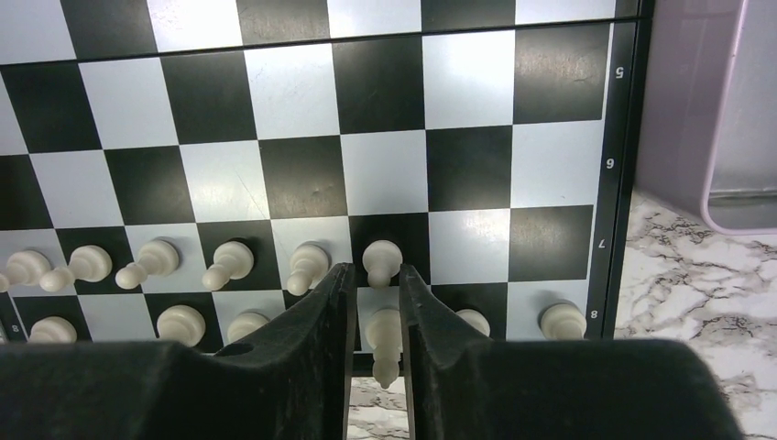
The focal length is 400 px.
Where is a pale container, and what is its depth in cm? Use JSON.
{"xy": [705, 110], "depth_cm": 11.1}
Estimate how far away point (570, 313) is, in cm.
15.9
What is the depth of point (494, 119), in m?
0.143
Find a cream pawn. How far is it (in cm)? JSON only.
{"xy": [382, 261], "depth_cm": 15.5}
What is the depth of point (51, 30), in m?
0.141
